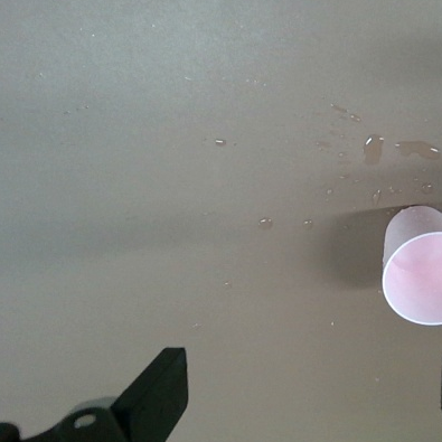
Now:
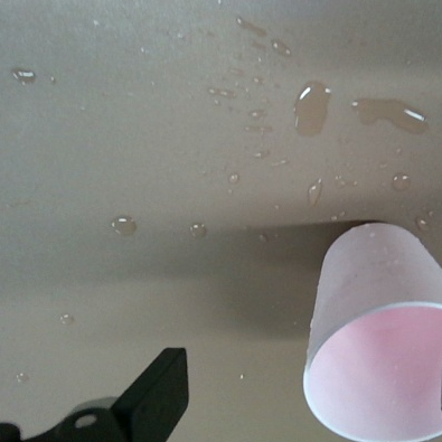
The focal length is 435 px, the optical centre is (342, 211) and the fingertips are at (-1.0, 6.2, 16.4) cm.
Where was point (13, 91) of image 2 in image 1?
[214, 151]
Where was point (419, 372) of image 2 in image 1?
out of view
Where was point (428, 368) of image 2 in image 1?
out of view
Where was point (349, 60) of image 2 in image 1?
[393, 122]
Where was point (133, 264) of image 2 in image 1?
[269, 247]
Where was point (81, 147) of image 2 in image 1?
[245, 179]
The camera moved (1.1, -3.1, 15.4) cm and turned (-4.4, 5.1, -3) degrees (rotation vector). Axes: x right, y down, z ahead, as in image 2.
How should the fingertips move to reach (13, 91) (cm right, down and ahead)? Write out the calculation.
Same point in image 1: (214, 151)
Lens distortion: small
With the camera's turn undone = (214, 151) rotated by (4.4, -5.1, 3) degrees = (173, 106)
Shift in x = 173 − 13 = 160 px
Pixels from centre = 173 − 342 = -169 px
Depth = (focal length × move right − pixels from centre × move ahead) ÷ shift = (435 × 1.1 − (-169) × 15.4) ÷ 160 = (478.5 − (-2602.6)) ÷ 160 = 3081.1 ÷ 160 = 19.3 cm
Right of the camera ≈ -14.8 cm
Down from the camera ≈ -5.4 cm
Offset = (right, down, depth) − fingertips = (-14.8, -5.4, 19.3) − (-1.0, 6.2, 16.4) = (-13.8, -11.6, 2.9) cm
Would closing now pinch that exact spot? no
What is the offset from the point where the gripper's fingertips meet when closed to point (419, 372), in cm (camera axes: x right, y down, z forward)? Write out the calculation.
Same point in image 1: out of view, so can't triangulate
Estimated depth ≈ 19.7 cm
Right of the camera = (x − centre x) × depth ÷ focal length = (419 − 342) × 19.7 ÷ 435 = 3.5 cm
Down from the camera = (y − centre y) × depth ÷ focal length = (372 − 211) × 19.7 ÷ 435 = 7.3 cm
Offset = (right, down, depth) − fingertips = (3.5, 7.3, 19.7) − (-1.0, 6.2, 16.4) = (4.5, 1.1, 3.3) cm
Would closing now pinch that exact spot? no
